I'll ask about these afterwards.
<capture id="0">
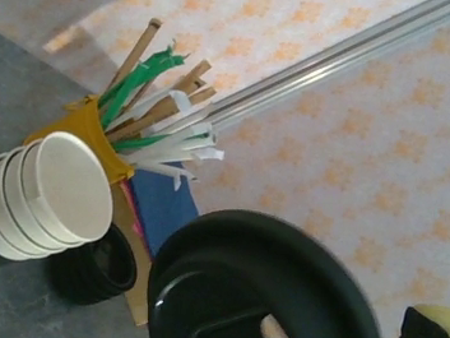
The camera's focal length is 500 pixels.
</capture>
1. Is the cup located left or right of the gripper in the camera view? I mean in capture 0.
left
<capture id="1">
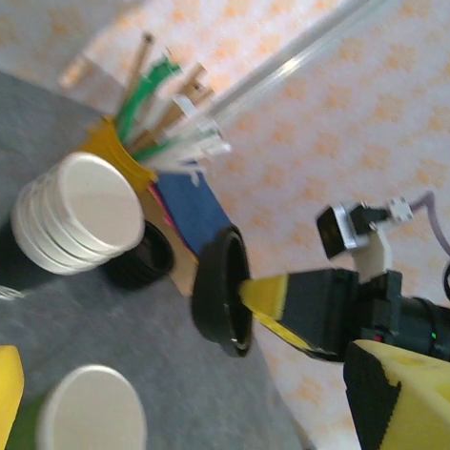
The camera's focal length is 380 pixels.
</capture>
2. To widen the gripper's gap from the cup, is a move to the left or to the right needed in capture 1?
right
